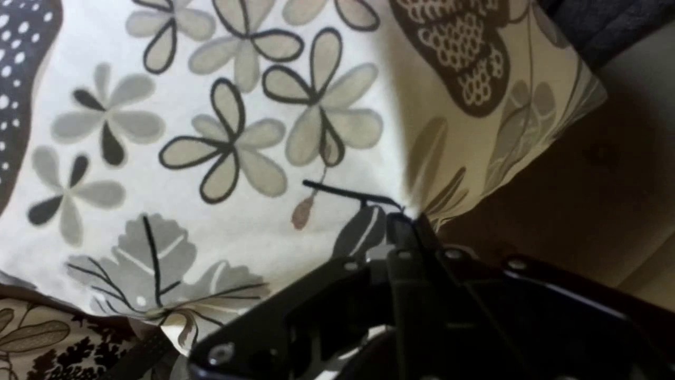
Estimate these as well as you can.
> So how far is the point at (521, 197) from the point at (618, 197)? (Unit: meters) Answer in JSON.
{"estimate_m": 0.102}
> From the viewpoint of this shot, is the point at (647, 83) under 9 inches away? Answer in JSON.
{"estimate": false}
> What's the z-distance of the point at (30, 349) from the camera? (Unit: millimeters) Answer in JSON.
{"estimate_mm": 616}
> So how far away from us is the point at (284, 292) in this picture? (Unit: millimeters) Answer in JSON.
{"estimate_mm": 108}
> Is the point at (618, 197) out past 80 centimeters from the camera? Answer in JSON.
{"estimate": false}
